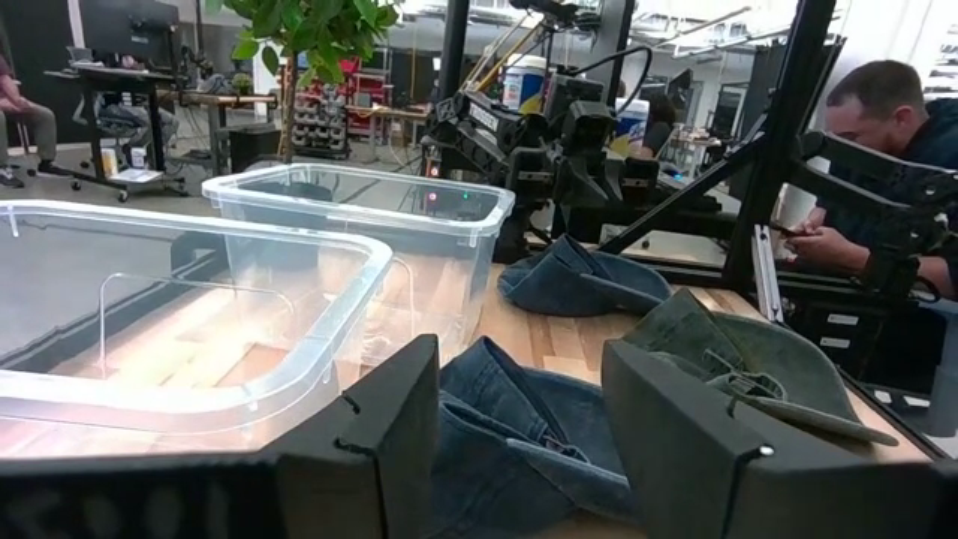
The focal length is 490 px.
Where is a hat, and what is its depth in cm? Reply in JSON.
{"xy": [574, 282], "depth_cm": 53.9}
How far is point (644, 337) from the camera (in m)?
0.491
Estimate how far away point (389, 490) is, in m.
0.067
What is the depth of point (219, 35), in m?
3.539
